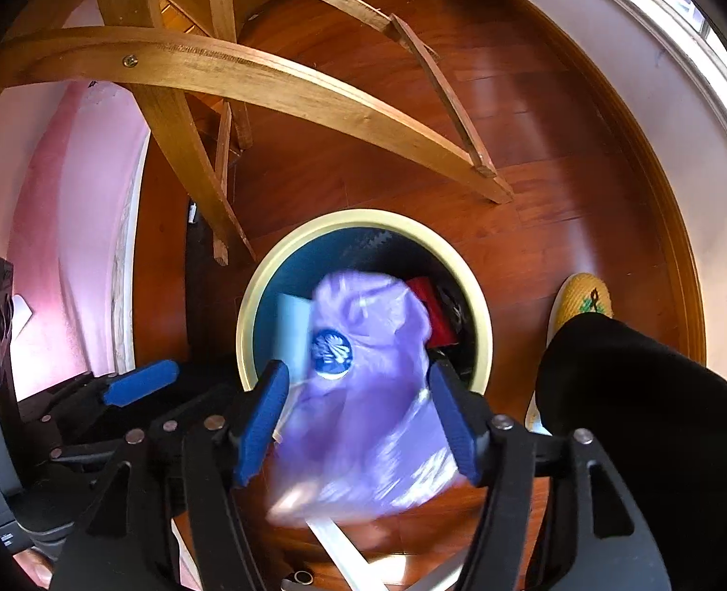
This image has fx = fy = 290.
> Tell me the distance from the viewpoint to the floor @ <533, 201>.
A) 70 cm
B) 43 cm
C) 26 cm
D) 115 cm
B
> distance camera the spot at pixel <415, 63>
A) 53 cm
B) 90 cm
A
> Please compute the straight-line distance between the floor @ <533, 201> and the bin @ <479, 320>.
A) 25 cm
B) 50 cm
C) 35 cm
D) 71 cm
C
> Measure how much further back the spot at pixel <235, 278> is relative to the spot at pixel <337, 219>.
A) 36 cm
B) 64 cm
A
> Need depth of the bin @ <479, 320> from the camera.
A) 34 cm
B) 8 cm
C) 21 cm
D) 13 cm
C
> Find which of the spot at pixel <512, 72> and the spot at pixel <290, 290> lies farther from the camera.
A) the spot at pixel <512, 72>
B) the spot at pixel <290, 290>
A
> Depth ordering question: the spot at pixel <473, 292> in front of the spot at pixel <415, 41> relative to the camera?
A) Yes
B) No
A
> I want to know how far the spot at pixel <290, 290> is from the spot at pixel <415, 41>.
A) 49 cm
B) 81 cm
A
